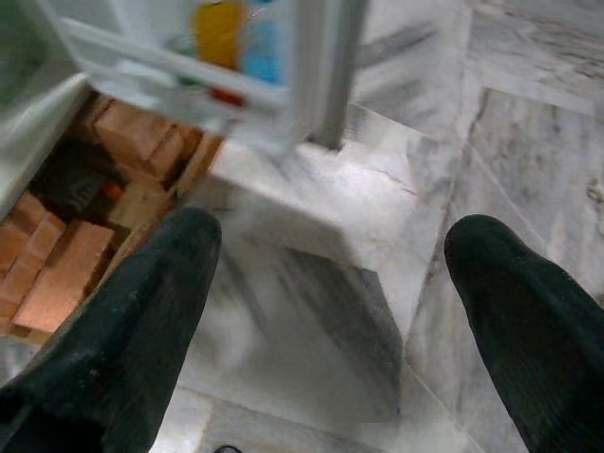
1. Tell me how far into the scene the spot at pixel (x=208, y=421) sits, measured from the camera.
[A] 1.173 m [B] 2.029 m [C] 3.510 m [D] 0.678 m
[D] 0.678 m
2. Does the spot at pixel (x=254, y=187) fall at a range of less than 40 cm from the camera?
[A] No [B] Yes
[A] No
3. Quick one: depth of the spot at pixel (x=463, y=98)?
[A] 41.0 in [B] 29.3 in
[A] 41.0 in
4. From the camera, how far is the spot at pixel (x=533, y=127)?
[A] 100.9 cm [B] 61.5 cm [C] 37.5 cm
[A] 100.9 cm
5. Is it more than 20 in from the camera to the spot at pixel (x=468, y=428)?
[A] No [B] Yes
[B] Yes
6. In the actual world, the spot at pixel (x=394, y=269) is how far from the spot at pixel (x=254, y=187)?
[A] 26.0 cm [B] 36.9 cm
[B] 36.9 cm
